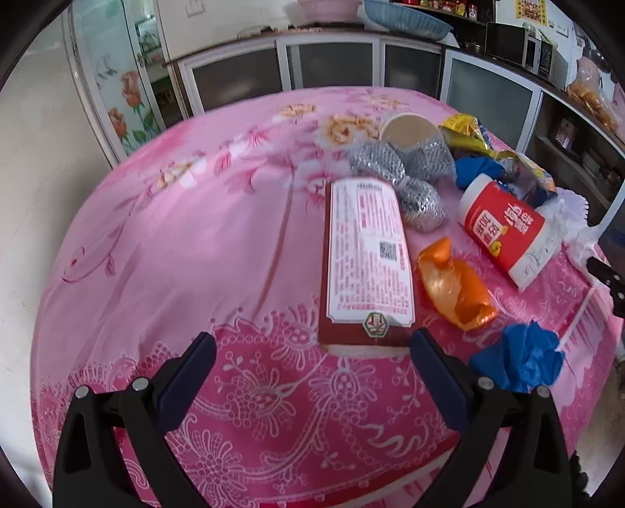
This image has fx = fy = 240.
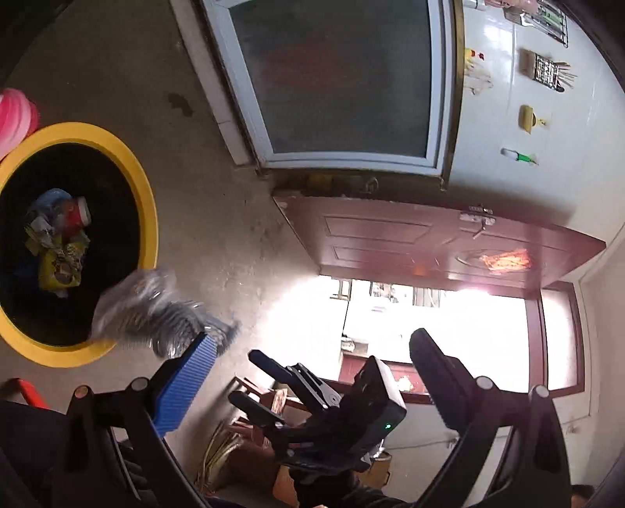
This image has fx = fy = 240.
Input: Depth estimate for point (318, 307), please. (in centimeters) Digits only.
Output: 220.9
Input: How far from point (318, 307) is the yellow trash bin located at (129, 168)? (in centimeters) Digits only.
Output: 207.2
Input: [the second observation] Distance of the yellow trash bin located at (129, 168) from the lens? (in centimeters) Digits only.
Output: 22.2
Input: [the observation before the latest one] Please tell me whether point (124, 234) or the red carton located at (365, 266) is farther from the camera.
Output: point (124, 234)
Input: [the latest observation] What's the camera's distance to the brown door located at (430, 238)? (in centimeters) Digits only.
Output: 120.6
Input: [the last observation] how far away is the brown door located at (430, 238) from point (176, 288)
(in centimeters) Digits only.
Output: 121.8
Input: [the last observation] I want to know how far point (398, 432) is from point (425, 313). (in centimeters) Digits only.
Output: 245.2
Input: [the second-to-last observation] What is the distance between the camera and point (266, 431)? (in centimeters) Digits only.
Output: 10.9
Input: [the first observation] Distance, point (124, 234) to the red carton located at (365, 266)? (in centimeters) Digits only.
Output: 25.3
